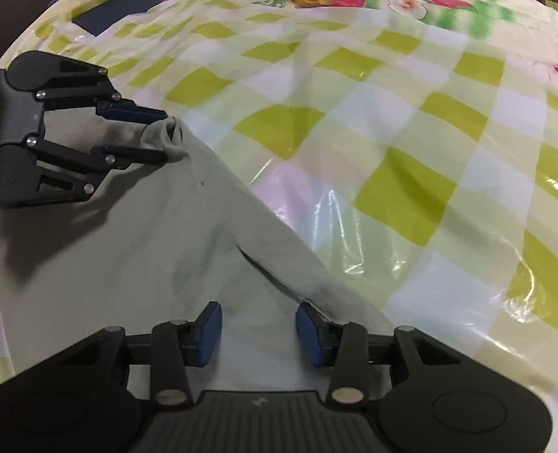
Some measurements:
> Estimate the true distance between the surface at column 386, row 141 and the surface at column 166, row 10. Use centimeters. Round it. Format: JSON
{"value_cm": 63}
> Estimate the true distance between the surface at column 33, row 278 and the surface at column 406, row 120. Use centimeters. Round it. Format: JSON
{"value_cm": 32}
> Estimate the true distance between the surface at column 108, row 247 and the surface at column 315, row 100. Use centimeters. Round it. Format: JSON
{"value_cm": 19}
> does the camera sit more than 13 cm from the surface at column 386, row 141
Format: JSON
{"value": true}
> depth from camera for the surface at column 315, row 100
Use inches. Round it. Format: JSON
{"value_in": 9}
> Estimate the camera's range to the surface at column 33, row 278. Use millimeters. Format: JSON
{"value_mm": 176}
